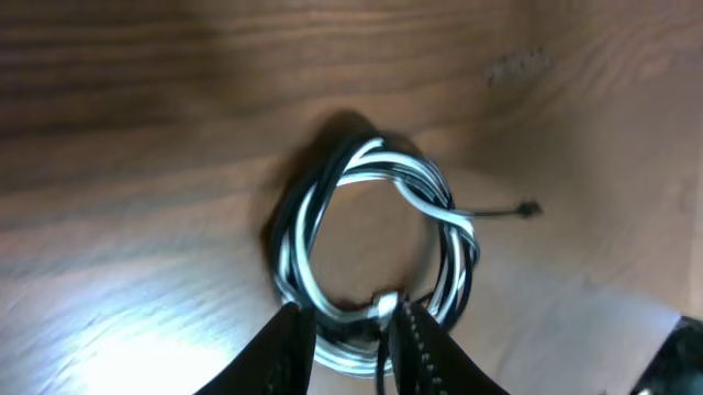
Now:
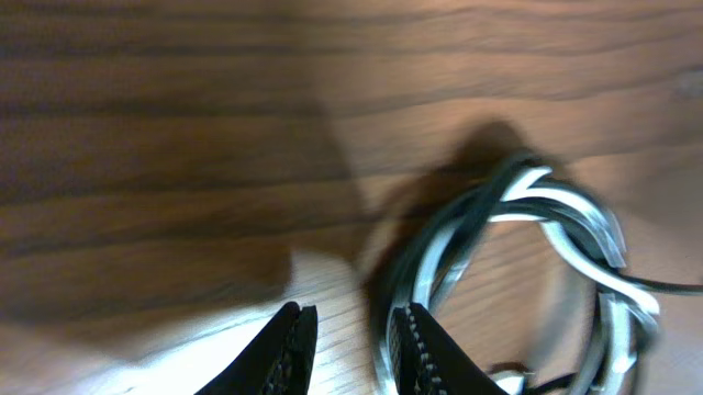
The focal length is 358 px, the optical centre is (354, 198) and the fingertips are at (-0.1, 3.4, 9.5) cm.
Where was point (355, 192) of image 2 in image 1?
[242, 172]
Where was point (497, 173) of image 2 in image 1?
[341, 147]
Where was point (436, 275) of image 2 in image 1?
[310, 223]
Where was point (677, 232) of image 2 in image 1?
[506, 180]
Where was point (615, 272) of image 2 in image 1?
[449, 210]
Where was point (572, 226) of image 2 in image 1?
[412, 180]
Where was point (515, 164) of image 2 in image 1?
[354, 138]
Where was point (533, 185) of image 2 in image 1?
[370, 153]
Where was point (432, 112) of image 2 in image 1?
[294, 109]
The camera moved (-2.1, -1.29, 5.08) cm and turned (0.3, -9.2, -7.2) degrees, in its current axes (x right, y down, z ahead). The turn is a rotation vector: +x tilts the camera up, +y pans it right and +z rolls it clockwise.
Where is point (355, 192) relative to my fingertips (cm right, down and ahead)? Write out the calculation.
Match in image 1: (242, 172)
Lens distortion: small
With the camera's turn undone = (242, 172) rotated by (-0.3, 9.2, 7.2) degrees = (306, 165)
Disparity in x = 306 − 355 = -49 px
Pixels from centre = 306 − 354 = -48 px
Depth = (focal length × move right − pixels from centre × move ahead) ÷ disparity = (358 × (-2.1) − (-48) × 5.08) ÷ (-49) = (-751.8 − (-243.84)) ÷ (-49) = -507.96 ÷ (-49) = 10.4 cm
Right of the camera = (x − centre x) × depth ÷ focal length = (355 − 354) × 10.4 ÷ 358 = 0.0 cm
Down from the camera = (y − centre y) × depth ÷ focal length = (192 − 198) × 10.4 ÷ 358 = -0.2 cm
Offset = (right, down, depth) − fingertips = (0.0, -0.2, 10.4) − (-0.1, 3.4, 9.5) = (0.1, -3.6, 0.9) cm
If I closed now, would that point be between the fingertips? no
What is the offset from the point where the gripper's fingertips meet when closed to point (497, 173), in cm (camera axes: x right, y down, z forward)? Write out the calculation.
Match in image 1: (341, 147)
Lens distortion: small
With the camera's turn undone = (341, 147) rotated by (-0.3, 9.2, 7.2) degrees = (405, 151)
Disparity in x = 405 − 497 = -92 px
Pixels from centre = 405 − 354 = 51 px
Depth = (focal length × move right − pixels from centre × move ahead) ÷ disparity = (358 × (-2.1) − 51 × 5.08) ÷ (-92) = (-751.8 − 259.08) ÷ (-92) = -1010.88 ÷ (-92) = 11.0 cm
Right of the camera = (x − centre x) × depth ÷ focal length = (497 − 354) × 11.0 ÷ 358 = 4.4 cm
Down from the camera = (y − centre y) × depth ÷ focal length = (173 − 198) × 11.0 ÷ 358 = -0.8 cm
Offset = (right, down, depth) − fingertips = (4.4, -0.8, 11.0) − (-0.1, 3.4, 9.5) = (4.5, -4.2, 1.5) cm
If I closed now, would that point be between the fingertips? no
